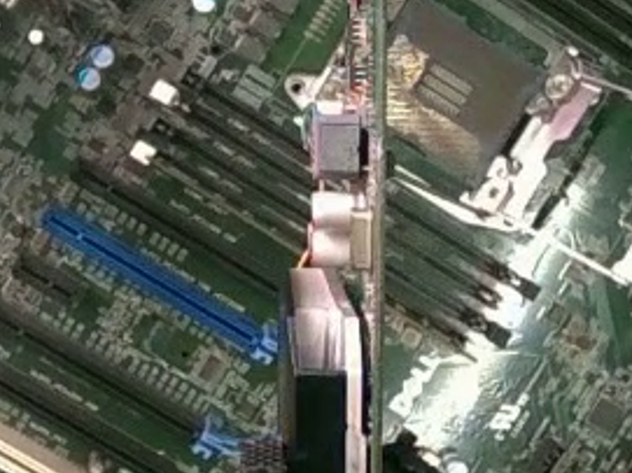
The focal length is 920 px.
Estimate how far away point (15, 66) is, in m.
0.334
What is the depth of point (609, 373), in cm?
35.2
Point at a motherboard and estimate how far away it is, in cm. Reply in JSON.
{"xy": [71, 311], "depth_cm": 34.0}
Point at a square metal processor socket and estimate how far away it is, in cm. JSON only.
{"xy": [460, 94], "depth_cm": 34.1}
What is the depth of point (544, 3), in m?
0.341
